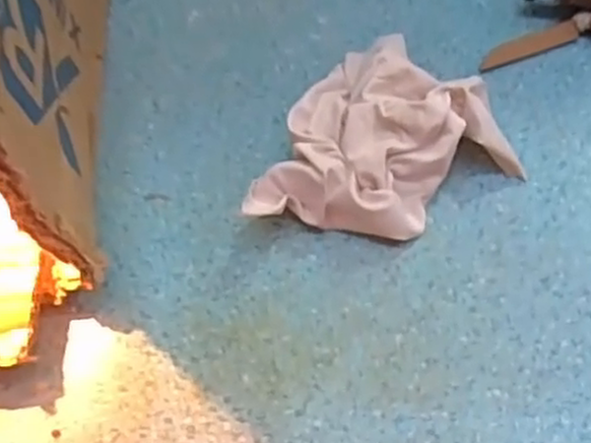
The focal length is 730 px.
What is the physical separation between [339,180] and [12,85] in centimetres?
10.9

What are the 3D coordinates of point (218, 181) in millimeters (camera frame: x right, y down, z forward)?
(-30, -15, 299)

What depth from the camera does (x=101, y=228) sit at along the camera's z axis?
29.5cm

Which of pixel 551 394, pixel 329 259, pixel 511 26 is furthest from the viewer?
pixel 511 26

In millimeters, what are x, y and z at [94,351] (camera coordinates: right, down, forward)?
(-71, 47, 272)

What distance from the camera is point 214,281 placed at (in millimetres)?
280

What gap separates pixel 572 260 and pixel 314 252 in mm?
97

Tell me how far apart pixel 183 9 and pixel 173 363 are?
0.545ft

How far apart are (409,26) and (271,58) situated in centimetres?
6.2

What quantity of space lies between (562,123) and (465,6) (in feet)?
0.238

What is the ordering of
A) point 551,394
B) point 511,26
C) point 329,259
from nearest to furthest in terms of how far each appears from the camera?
point 551,394 < point 329,259 < point 511,26

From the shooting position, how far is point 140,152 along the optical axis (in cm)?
31.1

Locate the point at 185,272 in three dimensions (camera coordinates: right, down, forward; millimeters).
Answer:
(-40, 20, 283)

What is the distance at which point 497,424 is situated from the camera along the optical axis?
239 mm

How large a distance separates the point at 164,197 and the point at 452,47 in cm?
13.6

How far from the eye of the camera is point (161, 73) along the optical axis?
1.078ft

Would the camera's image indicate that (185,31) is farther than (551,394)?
Yes

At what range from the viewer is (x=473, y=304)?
0.259 meters

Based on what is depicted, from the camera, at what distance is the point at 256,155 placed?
302mm

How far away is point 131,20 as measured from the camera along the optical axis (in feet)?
1.133

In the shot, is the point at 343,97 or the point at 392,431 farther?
the point at 343,97

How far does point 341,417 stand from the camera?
0.249 meters

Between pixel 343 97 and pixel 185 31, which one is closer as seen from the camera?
pixel 343 97
